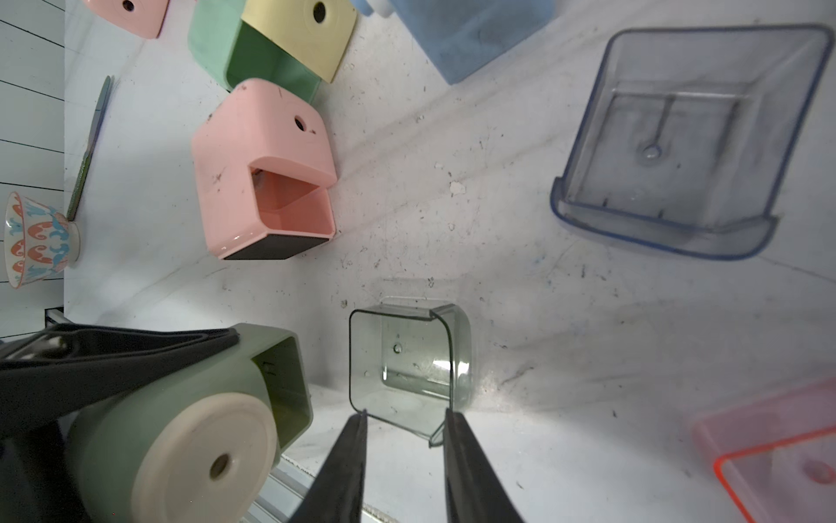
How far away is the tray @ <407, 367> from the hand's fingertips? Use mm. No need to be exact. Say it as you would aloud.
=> Seventy-one millimetres
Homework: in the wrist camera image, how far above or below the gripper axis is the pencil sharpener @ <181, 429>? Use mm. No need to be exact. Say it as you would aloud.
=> Down: eight millimetres
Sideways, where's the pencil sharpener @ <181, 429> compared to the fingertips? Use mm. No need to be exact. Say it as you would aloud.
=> Left: eighty millimetres
